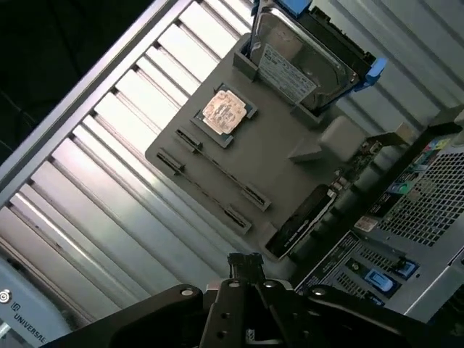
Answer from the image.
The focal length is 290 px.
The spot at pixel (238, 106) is 0.8 in above the table.
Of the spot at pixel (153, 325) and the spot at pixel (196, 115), the spot at pixel (196, 115) is lower.
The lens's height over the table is 14.5 in.
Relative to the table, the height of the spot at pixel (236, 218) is 1.1 in.
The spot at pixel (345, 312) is 11.0 in above the table.
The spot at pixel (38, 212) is 0.0 in above the table.
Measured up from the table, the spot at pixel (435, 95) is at 0.0 in.
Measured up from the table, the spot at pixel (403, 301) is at 6.3 in.
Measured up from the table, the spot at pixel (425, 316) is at 6.6 in.
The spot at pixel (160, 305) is 11.0 in above the table.
